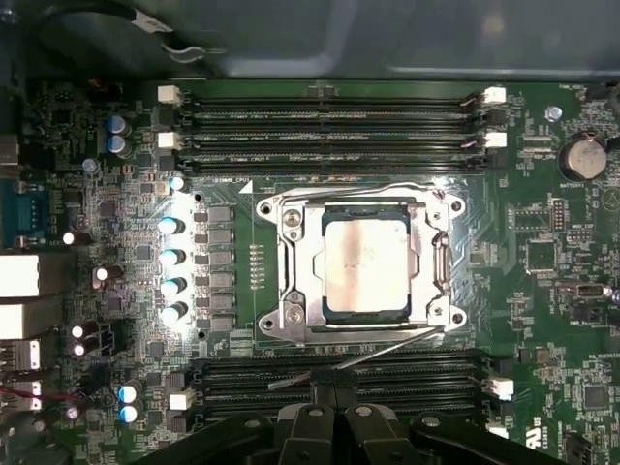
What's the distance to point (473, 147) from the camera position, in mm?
Around 186 millimeters.
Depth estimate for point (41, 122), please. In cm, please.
Around 18.1 centimeters.
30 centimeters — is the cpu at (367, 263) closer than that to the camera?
Yep.
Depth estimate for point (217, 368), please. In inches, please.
Around 7.3 inches.
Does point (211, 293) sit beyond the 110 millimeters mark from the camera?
Yep.
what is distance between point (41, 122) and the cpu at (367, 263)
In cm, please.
Around 17.0 centimeters.
